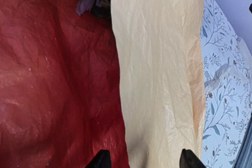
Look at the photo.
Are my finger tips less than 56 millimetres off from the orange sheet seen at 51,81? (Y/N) N
